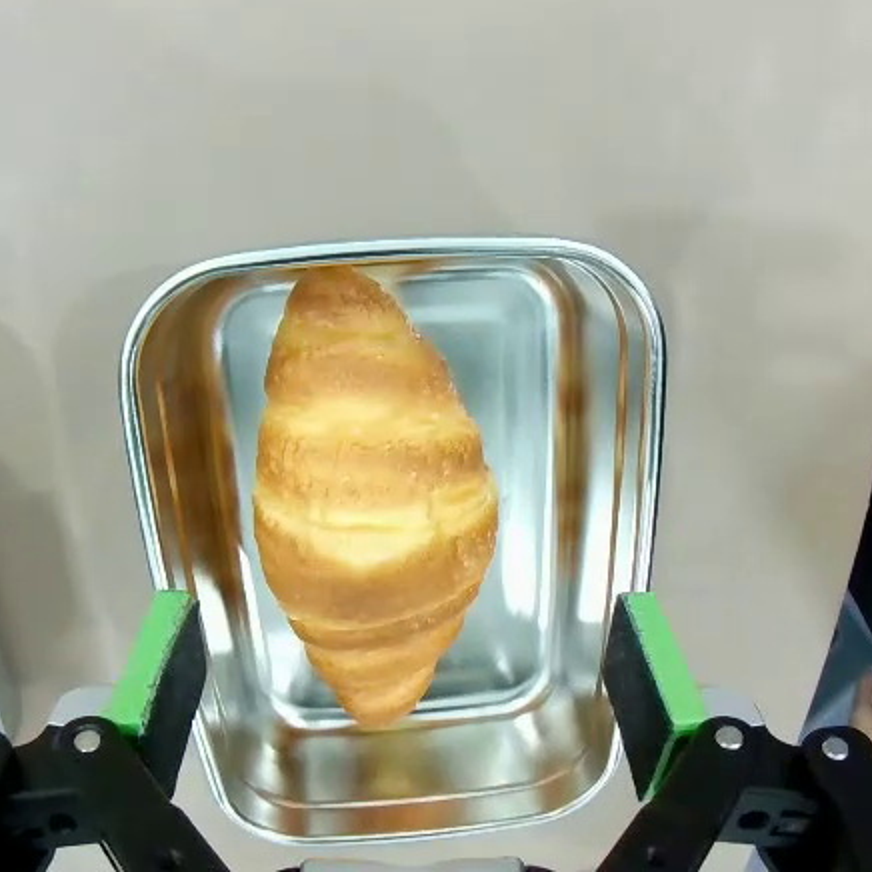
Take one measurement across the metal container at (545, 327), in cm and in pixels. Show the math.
True size ≈ 12.8 cm
Opposite edges: (148, 552), (653, 525)
Size in the image = √((653 - 148)² + (552 - 525)²) = 506 px
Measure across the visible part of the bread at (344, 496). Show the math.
True size ≈ 6.5 cm
Opposite edges: (255, 496), (497, 496)
Size in the image = 497 - 255 = 242 px
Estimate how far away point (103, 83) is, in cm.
18.6
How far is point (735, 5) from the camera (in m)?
0.188
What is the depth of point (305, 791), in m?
0.220
